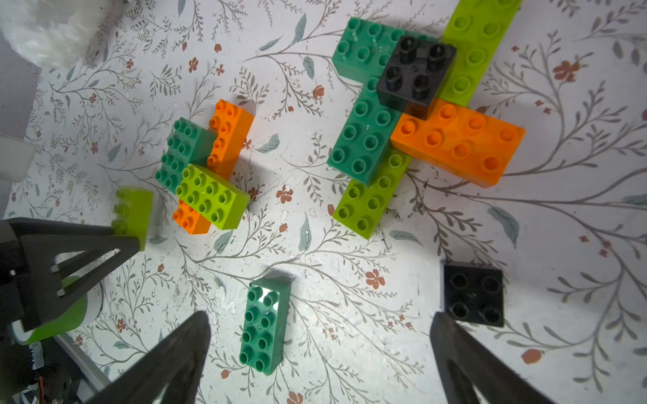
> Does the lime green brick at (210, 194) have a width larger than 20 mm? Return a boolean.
True
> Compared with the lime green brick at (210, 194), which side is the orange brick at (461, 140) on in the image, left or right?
Right
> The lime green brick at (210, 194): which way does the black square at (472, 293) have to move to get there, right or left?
Left
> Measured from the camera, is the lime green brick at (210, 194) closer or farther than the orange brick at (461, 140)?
Farther
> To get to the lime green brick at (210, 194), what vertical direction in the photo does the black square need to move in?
Up
